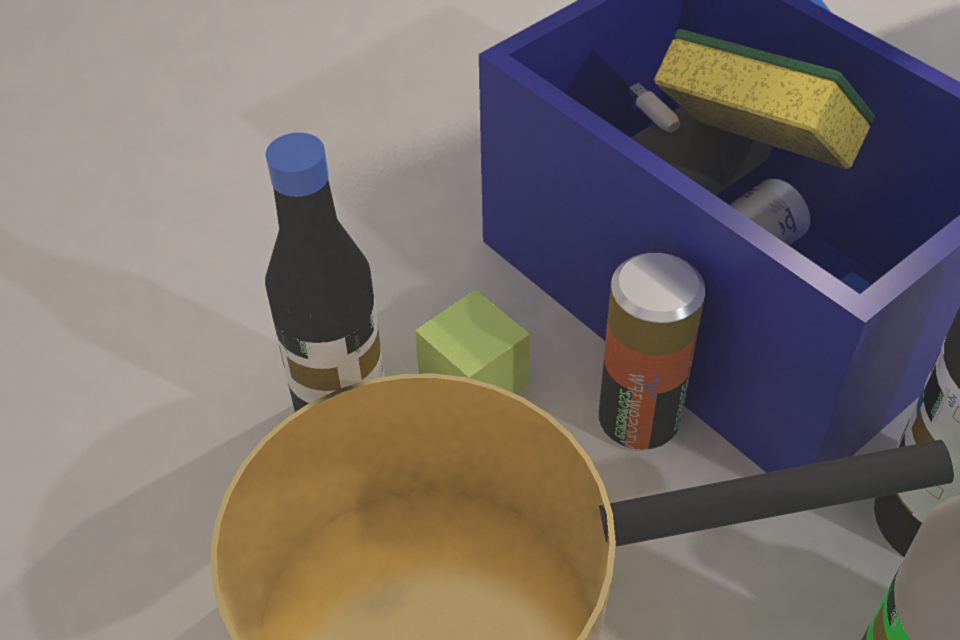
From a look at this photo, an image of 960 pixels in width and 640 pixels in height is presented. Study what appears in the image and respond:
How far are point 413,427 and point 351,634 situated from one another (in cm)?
12.2

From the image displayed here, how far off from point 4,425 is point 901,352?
56.6 cm

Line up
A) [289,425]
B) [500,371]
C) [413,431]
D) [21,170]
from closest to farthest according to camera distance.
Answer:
[289,425], [413,431], [500,371], [21,170]

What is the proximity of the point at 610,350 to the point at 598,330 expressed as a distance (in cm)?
11.4

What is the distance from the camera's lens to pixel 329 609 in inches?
26.56

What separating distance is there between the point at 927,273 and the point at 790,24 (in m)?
0.239

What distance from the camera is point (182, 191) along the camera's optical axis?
91.2cm

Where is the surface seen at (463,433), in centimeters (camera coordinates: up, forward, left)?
(-6.6, 67.6, 1.0)

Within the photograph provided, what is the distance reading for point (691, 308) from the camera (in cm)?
65.0

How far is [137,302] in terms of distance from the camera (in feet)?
2.748

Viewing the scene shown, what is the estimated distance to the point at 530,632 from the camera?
0.663 meters

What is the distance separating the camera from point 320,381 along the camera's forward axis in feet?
2.256

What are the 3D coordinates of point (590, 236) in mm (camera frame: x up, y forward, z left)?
(54, 751, -71)

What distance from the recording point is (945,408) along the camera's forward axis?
0.604m

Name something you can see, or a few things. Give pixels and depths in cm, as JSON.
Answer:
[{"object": "sponge", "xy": [766, 97], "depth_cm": 69.1}, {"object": "can", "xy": [649, 349], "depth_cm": 66.5}]

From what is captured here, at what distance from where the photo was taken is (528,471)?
0.672 m

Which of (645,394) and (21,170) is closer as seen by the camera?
(645,394)

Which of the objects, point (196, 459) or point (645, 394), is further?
point (196, 459)
